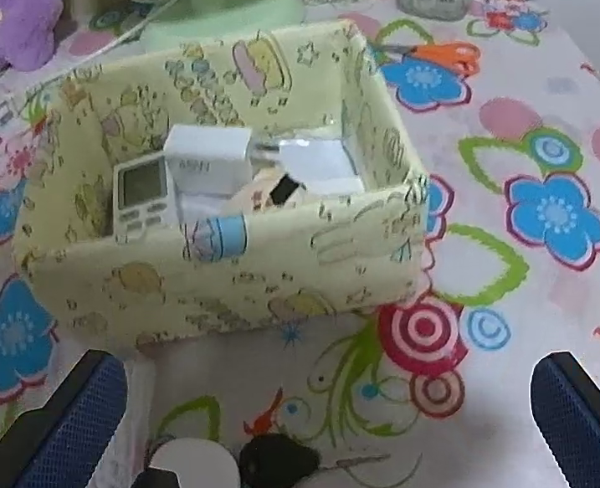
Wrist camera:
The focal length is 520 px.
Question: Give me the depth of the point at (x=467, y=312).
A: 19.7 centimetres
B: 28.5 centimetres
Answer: B

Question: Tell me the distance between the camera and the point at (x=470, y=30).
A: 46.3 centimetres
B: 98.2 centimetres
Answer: A

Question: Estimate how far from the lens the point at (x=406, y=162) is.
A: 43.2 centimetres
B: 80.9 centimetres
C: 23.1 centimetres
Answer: C

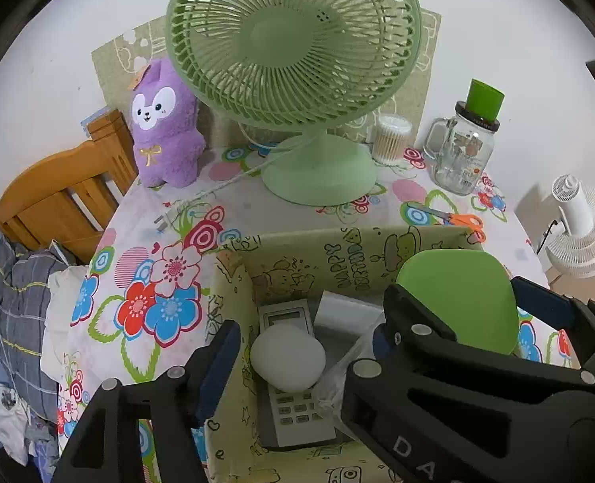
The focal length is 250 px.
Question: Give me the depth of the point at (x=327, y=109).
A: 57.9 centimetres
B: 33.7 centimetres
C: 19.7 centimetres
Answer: C

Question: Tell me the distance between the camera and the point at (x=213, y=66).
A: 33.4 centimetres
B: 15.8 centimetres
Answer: B

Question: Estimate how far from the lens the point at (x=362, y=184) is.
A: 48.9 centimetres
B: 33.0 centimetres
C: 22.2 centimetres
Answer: B

